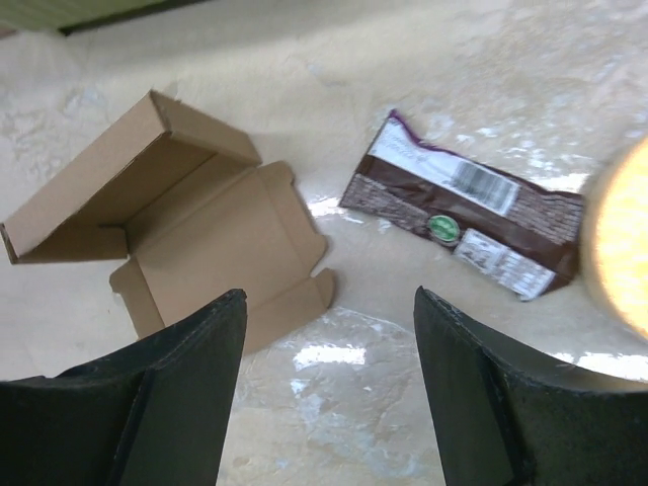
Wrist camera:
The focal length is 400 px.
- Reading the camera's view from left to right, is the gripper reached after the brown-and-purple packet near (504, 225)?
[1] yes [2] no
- 2
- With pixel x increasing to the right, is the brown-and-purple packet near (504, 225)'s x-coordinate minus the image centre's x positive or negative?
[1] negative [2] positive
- 2
